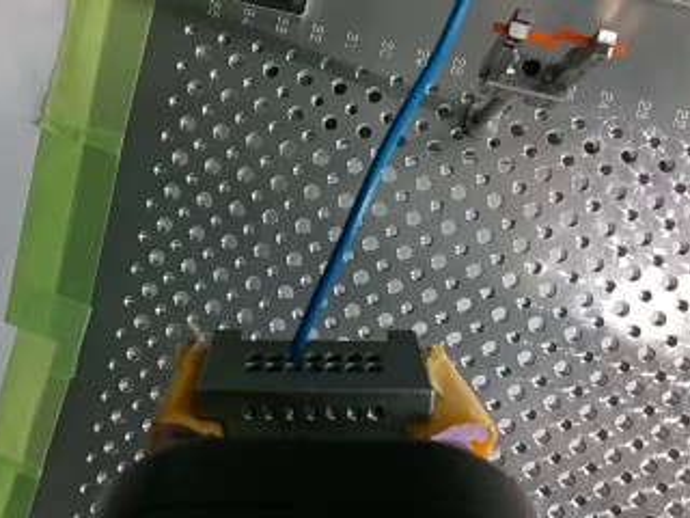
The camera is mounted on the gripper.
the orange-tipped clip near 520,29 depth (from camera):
8.0 inches
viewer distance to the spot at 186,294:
14.9 inches
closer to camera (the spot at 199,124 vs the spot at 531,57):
The spot at 531,57
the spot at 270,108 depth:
14.5 inches
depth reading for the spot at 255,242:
14.7 inches
